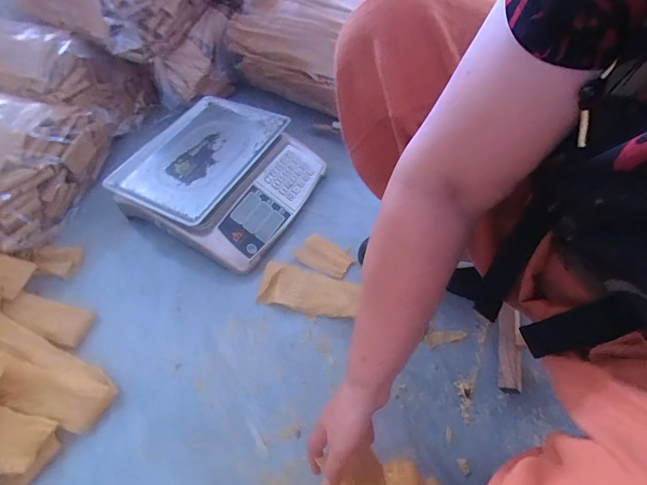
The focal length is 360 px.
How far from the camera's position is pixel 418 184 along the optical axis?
288mm

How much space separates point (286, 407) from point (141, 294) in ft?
1.186

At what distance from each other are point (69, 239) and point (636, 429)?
3.044ft

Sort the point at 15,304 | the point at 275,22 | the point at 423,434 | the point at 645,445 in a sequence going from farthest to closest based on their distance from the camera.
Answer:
the point at 275,22 → the point at 15,304 → the point at 423,434 → the point at 645,445

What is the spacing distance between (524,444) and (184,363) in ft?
1.774

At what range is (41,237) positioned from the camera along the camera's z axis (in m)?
0.745

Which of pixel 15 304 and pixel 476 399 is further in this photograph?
pixel 15 304

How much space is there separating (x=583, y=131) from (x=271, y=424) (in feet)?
1.773

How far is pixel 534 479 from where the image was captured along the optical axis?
0.219 meters

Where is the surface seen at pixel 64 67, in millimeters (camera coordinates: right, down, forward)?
(-557, -376, 778)

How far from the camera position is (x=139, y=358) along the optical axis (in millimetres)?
621

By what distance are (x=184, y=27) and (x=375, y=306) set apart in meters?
0.897

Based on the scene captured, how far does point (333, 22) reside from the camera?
0.843m

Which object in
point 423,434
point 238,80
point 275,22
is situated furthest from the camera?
point 238,80

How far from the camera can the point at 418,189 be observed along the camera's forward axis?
289mm

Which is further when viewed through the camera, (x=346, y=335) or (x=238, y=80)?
(x=238, y=80)

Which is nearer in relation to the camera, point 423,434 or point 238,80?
point 423,434

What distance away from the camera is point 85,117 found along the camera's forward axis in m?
0.807

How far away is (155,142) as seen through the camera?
2.680 ft

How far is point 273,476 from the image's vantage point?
20.41 inches

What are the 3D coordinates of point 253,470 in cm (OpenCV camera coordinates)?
(-10.1, 33.1, 52.5)

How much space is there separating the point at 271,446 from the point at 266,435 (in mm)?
17

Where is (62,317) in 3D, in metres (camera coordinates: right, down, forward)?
(-0.472, 0.136, 0.654)
